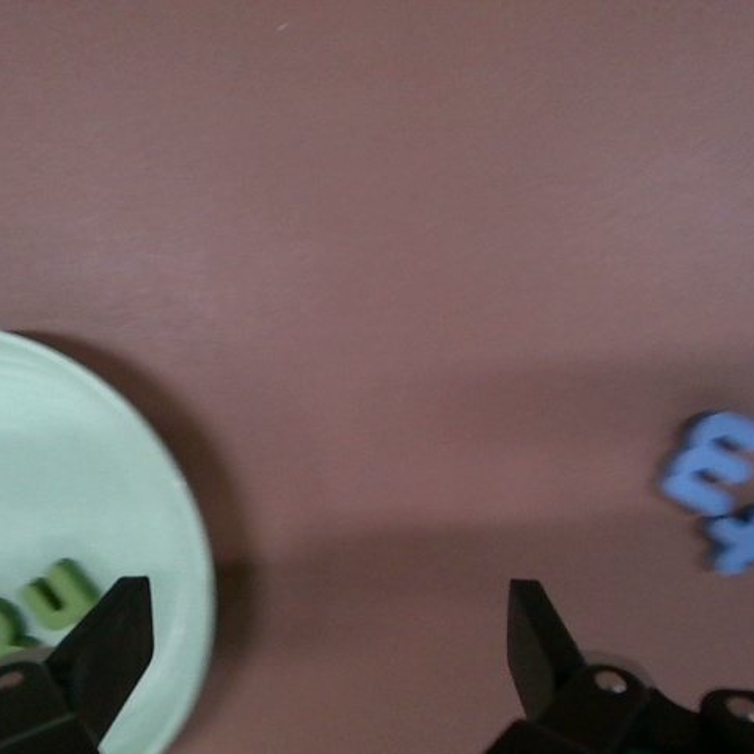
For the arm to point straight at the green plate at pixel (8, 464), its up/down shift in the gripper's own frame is 2.2 cm up.
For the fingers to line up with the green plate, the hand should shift 13.6 cm left.
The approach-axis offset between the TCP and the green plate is 8.3 cm.
